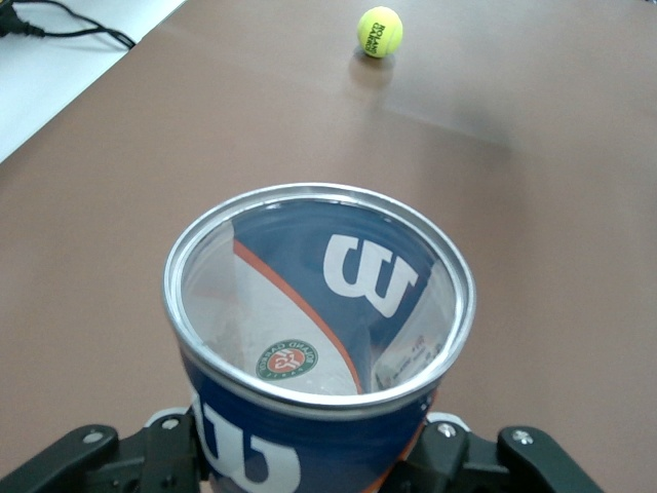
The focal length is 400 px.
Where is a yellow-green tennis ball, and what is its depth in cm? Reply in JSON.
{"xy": [380, 26], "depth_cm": 58.1}
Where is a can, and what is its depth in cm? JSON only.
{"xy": [320, 300], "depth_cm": 14.9}
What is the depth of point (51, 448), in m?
0.10
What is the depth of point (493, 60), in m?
0.69
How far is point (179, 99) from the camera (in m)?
0.49
